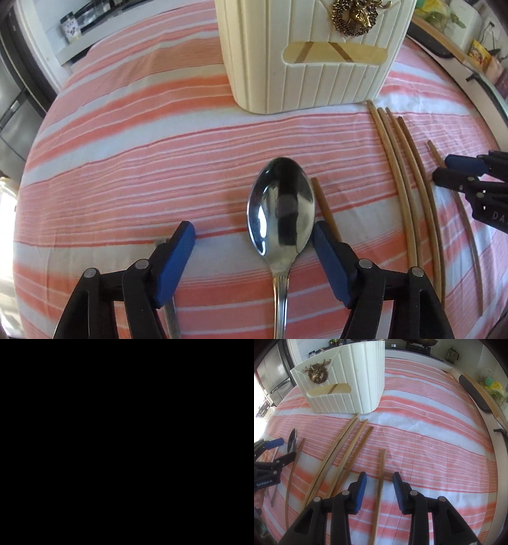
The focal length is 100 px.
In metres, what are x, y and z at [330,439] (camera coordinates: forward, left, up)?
(0.148, 0.081, 0.015)

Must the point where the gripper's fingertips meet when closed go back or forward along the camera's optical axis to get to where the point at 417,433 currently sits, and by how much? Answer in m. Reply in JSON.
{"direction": "forward", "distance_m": 0.019}

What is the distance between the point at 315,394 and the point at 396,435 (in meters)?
0.166

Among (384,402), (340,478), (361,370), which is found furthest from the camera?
(384,402)

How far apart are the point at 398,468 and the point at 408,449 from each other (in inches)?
1.30

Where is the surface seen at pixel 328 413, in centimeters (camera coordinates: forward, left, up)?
(17.3, 10.4, 7.3)

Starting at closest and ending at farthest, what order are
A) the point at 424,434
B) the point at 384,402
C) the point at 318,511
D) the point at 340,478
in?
the point at 318,511 → the point at 340,478 → the point at 424,434 → the point at 384,402

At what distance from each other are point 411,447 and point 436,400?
15.4 cm

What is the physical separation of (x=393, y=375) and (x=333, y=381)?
0.710 feet

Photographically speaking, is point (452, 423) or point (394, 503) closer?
point (394, 503)

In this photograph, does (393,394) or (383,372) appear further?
(393,394)

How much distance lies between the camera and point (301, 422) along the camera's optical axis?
0.170 m

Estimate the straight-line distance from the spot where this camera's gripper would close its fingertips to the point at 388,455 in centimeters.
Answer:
2.9

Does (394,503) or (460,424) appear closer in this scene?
(394,503)

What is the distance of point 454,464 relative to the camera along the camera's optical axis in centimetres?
12.4

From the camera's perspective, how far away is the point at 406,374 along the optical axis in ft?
0.802

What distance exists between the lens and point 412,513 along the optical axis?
2.54 inches

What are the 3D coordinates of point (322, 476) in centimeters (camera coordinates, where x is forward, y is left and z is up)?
(12.1, 8.3, -4.2)

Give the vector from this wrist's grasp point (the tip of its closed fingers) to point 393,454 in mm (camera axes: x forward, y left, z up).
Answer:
(6, -18, 28)

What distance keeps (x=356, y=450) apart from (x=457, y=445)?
17.6 cm

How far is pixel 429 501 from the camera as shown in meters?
0.068

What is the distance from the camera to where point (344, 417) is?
0.543ft

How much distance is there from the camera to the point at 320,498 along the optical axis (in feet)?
0.213

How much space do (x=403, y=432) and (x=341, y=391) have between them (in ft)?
0.398

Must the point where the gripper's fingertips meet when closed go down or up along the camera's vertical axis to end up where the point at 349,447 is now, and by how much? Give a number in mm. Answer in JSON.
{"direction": "up", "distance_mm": 37}

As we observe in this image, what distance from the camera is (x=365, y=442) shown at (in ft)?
0.471

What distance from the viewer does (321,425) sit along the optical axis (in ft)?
0.527
